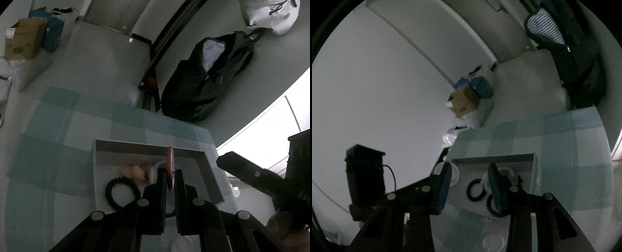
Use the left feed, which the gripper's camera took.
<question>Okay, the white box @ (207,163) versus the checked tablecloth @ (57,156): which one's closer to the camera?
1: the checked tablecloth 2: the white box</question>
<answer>1</answer>
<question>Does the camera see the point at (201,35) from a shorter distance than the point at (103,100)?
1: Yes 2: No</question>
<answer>2</answer>
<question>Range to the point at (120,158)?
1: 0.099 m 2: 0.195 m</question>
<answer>2</answer>
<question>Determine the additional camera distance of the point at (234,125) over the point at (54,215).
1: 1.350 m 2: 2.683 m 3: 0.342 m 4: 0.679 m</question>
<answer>3</answer>
